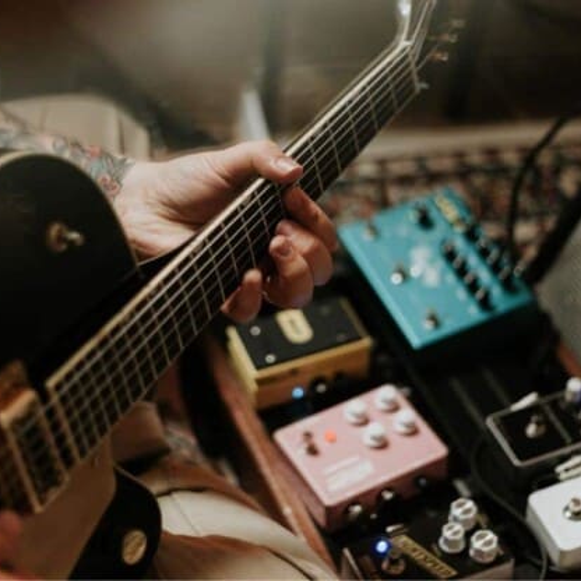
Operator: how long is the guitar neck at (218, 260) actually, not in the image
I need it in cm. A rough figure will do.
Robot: That's around 42 centimetres.
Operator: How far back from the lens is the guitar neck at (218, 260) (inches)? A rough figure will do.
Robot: It's about 53 inches away.
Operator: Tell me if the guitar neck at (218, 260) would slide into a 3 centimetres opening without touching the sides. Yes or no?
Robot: No
